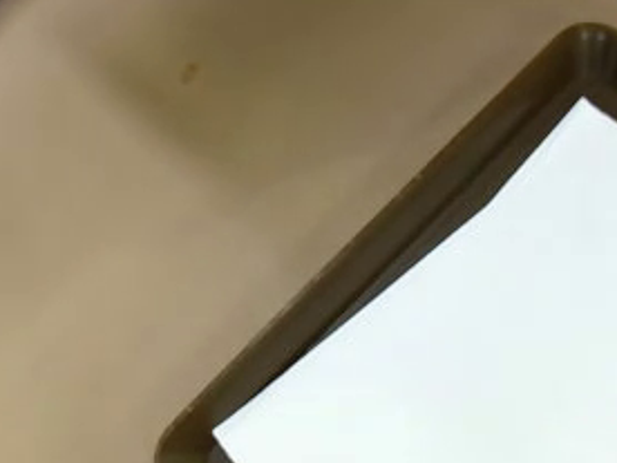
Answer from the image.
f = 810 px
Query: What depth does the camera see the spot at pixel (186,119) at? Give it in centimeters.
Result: 57
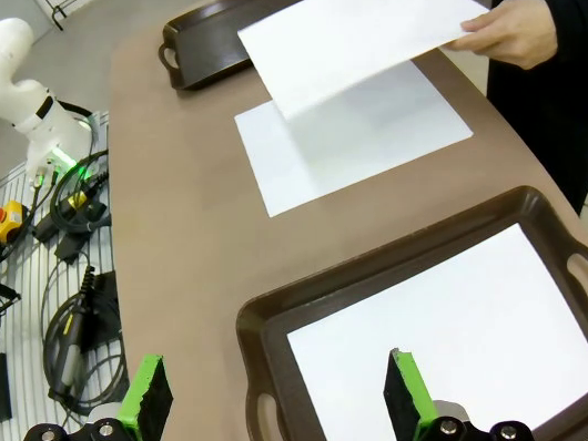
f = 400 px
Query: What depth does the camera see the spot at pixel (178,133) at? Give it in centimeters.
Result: 65
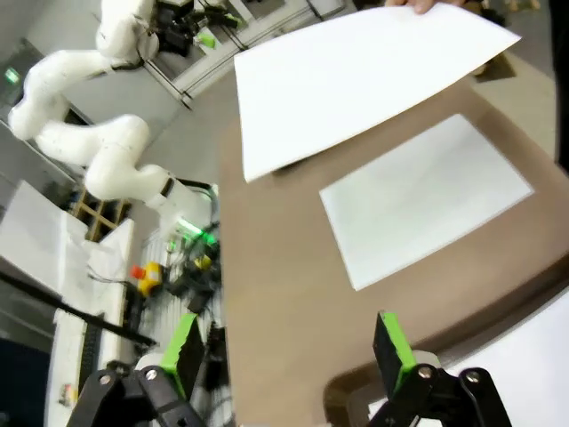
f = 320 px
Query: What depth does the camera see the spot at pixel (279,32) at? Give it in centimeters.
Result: 377
